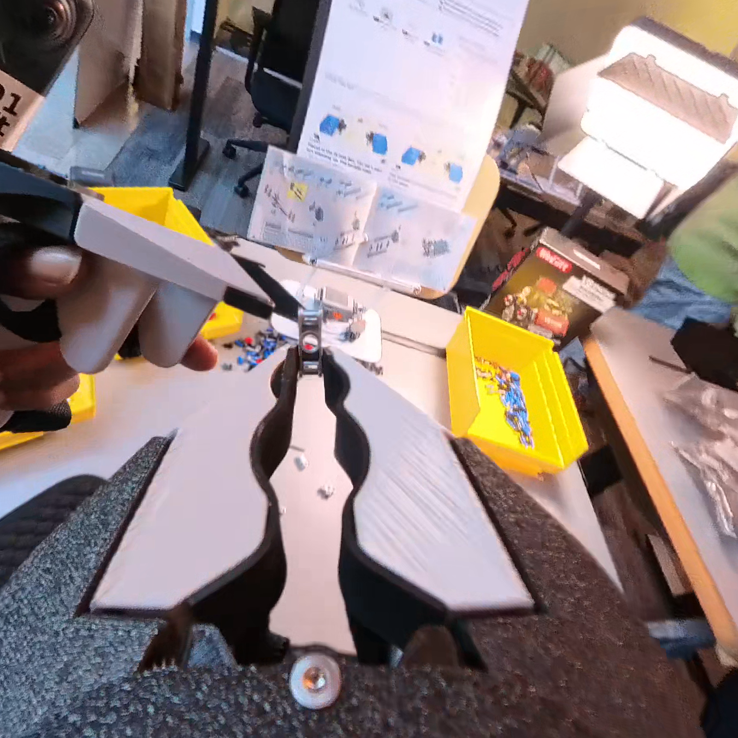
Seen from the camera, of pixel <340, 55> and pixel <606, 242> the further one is pixel <606, 242>.
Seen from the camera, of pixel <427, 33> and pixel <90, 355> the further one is pixel <427, 33>.
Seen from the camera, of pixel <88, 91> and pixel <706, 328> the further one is pixel <88, 91>.
